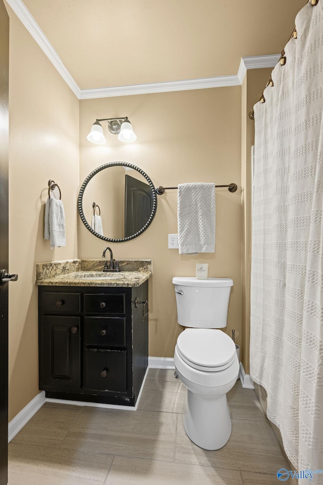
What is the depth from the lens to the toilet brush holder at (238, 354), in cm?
177.1
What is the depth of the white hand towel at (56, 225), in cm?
160.2
